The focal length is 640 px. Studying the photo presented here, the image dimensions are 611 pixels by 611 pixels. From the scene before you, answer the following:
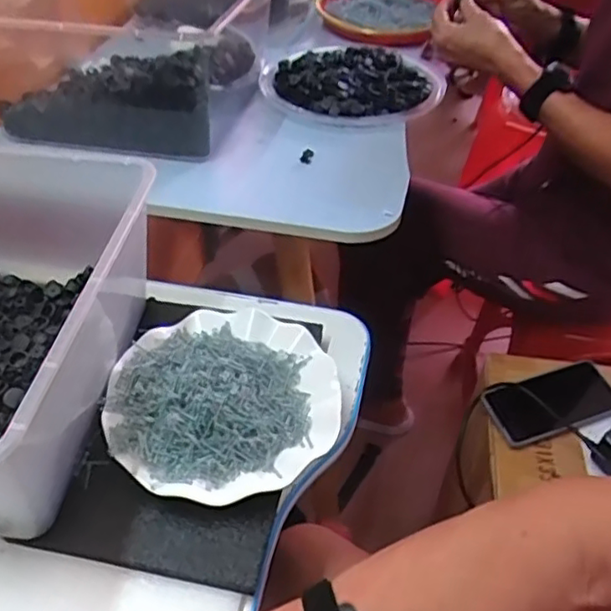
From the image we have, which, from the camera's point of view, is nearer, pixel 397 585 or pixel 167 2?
pixel 397 585

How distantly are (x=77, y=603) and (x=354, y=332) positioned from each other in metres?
0.33

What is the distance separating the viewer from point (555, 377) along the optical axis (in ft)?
2.66

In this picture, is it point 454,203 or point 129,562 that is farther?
point 454,203

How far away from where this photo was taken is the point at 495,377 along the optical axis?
829 millimetres

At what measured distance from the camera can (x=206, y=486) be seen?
0.46 m

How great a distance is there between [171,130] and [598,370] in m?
0.61

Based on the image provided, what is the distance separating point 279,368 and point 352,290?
0.57 m

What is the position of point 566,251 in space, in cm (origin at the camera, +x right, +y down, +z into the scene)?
(33.8, -7.0, 83.5)

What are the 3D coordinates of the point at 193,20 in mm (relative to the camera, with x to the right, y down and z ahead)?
(-184, -468, 1057)

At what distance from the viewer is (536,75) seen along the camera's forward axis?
70.2 cm

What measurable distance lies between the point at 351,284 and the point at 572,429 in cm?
44.9

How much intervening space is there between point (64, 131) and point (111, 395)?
36.2 cm

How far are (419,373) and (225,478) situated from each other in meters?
0.98

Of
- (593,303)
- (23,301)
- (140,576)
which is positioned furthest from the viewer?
(593,303)

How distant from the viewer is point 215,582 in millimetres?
439

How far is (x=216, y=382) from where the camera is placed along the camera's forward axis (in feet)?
1.67

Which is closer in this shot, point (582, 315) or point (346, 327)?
point (346, 327)

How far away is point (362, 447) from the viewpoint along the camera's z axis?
1265 mm

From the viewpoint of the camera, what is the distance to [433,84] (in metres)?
0.88

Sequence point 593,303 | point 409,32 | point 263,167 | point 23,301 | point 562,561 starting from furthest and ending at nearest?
point 409,32 > point 593,303 > point 263,167 > point 23,301 > point 562,561

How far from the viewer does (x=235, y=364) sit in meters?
0.53

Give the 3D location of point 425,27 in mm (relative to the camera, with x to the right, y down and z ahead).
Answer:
(185, -428, 990)
